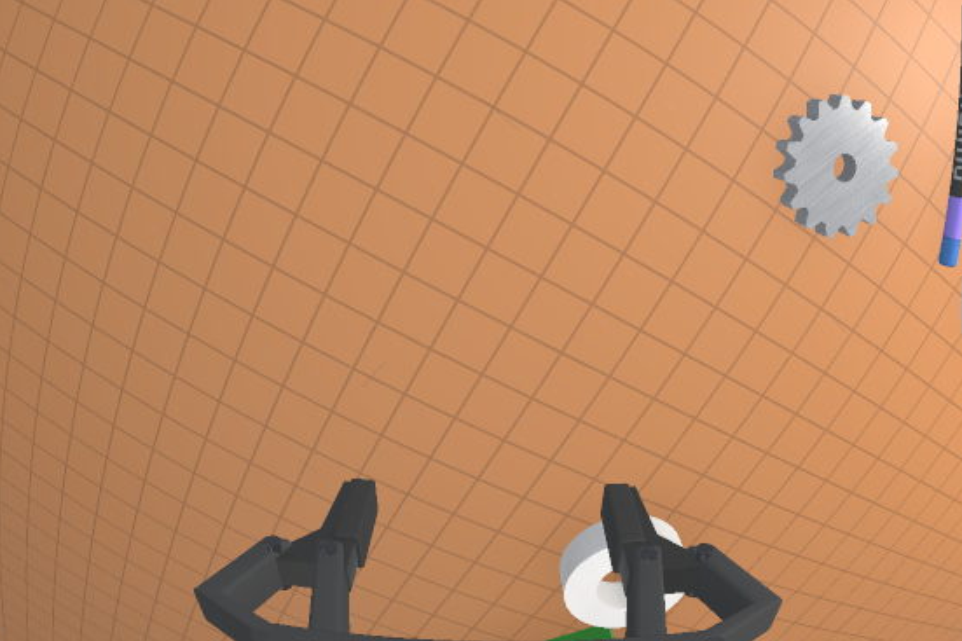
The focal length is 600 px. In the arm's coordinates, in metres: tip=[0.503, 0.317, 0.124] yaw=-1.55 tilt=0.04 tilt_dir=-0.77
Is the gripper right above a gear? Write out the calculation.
Gear: at (816, 158)
Going straight down, the gripper lands at: (486, 383)
Offset right in the image ≈ 0.127 m
Offset up in the image ≈ 0.097 m
Image right, in the arm's axes = (cos(yaw), sin(yaw)) = (cos(-1.55), sin(-1.55)) = (0.021, -1.000)
Image up, in the arm's axes = (-sin(yaw), cos(yaw)) = (1.000, 0.021)
Move = offset right × image right + offset up × image up = 0.127 × (0.021, -1.000) + 0.097 × (1.000, 0.021) = (0.100, -0.125) m
Target = tip + move = (0.503, 0.317) + (0.100, -0.125) = (0.603, 0.192) m
Distance to move = √(0.100² + (-0.125)²) = 0.160 m
Lined up (within 0.02 m)? 0.160 ≥ 0.02, so no
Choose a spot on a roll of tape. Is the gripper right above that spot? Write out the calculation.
Roll of tape: at (589, 568)
Going straight down, the gripper lands at: (486, 383)
Offset right in the image ≈ 0.047 m
Offset up in the image ≈ -0.089 m
Image right, in the arm's axes = (cos(yaw), sin(yaw)) = (cos(-1.55), sin(-1.55)) = (0.021, -1.000)
Image up, in the arm's axes = (-sin(yaw), cos(yaw)) = (1.000, 0.021)
Move = offset right × image right + offset up × image up = 0.047 × (0.021, -1.000) + (-0.089) × (1.000, 0.021) = (-0.088, -0.049) m
Target = tip + move = (0.503, 0.317) + (-0.088, -0.049) = (0.415, 0.268) m
Distance to move = √((-0.088)² + (-0.049)²) = 0.101 m
Lined up (within 0.02 m)? 0.101 ≥ 0.02, so no
